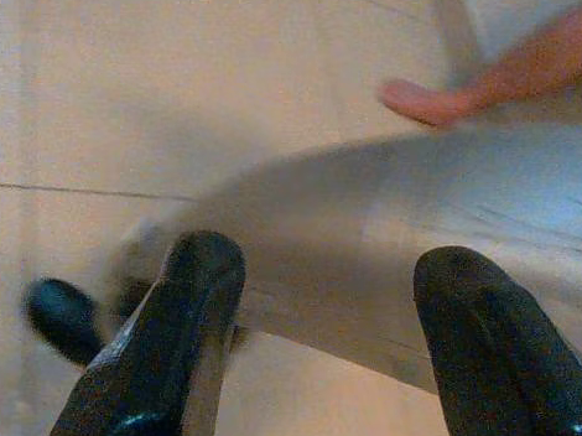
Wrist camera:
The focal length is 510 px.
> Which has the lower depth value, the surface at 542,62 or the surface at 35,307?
The surface at 35,307
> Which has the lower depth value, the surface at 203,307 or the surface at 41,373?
The surface at 203,307
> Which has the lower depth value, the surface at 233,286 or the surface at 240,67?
The surface at 233,286
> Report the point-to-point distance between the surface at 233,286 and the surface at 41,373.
0.562 m
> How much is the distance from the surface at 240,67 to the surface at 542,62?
0.581 m
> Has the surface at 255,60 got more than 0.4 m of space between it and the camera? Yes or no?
Yes
